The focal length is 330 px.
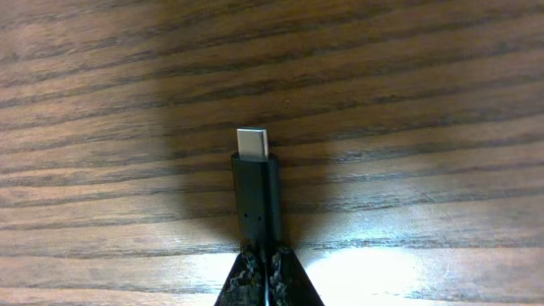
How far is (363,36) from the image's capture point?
7.5cm

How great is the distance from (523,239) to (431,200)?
26mm

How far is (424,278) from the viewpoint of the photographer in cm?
9.4

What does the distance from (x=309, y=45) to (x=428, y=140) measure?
3.7 cm

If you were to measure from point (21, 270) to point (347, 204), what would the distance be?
11.1 centimetres

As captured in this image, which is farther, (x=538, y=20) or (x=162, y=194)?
(x=162, y=194)

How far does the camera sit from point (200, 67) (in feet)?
0.262

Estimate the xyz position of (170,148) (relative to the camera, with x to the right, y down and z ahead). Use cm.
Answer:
(-2.7, -0.1, 8.8)

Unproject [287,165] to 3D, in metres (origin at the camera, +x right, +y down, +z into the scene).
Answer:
(0.004, 0.003, 0.086)

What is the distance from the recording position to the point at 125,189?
9.3cm

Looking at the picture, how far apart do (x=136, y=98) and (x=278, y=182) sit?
0.139ft

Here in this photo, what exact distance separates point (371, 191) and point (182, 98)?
0.054 meters

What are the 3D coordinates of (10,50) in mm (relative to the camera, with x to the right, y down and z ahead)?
(-68, -27, 82)

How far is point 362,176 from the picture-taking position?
3.36 inches

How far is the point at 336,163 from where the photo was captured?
0.278 feet

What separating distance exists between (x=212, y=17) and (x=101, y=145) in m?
0.046

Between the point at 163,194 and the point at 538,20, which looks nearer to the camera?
the point at 538,20

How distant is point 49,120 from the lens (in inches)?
3.45

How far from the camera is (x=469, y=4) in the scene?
0.071 m

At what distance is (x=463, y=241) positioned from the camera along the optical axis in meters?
0.089
